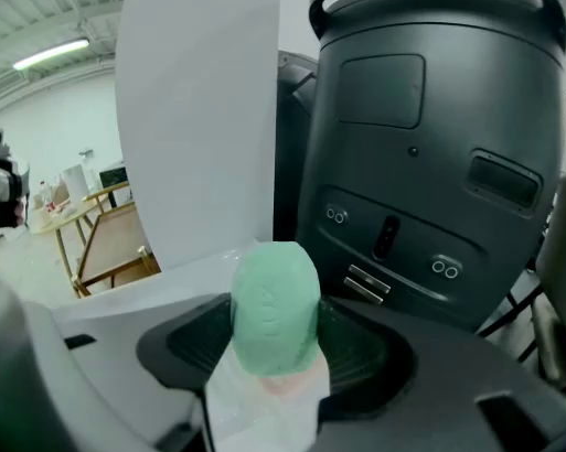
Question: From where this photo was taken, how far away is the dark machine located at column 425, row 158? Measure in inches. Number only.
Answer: 7.5

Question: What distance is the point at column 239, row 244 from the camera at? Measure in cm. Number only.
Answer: 33.9

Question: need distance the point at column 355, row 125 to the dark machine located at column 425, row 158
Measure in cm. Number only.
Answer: 13.4

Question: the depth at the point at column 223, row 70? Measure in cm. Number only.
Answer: 17.9

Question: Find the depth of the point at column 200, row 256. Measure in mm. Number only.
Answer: 295

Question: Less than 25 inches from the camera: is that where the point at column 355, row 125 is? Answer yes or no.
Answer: yes

